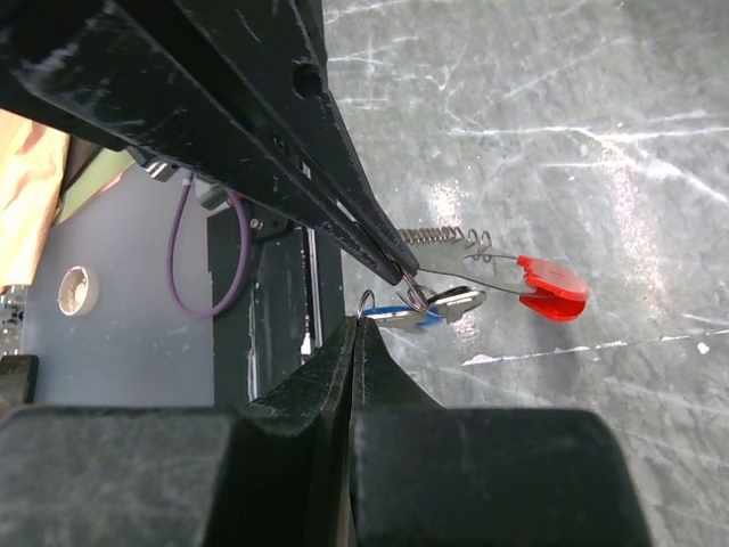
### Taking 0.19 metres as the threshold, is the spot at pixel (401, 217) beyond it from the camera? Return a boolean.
true

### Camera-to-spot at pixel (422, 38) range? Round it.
0.42 metres, roughly.

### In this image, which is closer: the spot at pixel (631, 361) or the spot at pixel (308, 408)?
The spot at pixel (308, 408) sits closer.

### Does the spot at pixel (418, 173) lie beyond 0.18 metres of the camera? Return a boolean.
true

